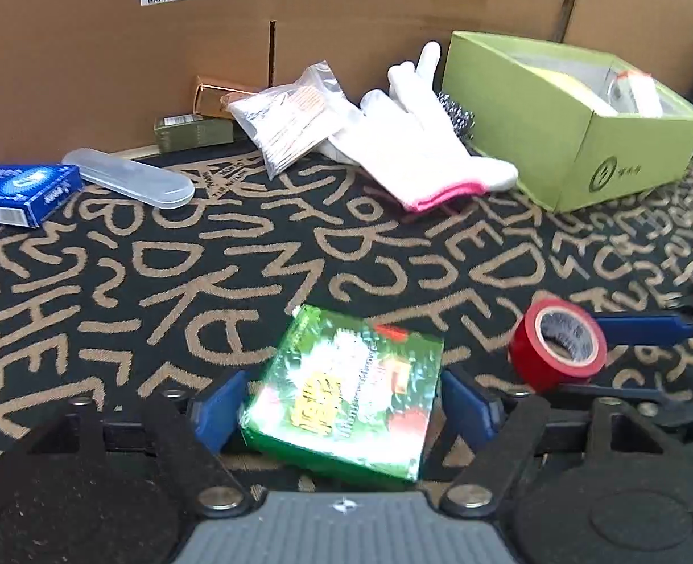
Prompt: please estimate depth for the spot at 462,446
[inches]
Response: 5.9 in

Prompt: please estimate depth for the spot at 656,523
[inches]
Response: 1.7 in

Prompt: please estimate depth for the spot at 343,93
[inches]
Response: 13.2 in

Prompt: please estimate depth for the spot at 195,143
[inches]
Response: 11.4 in

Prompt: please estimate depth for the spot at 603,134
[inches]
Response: 9.4 in

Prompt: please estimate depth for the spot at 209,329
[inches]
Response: 6.9 in

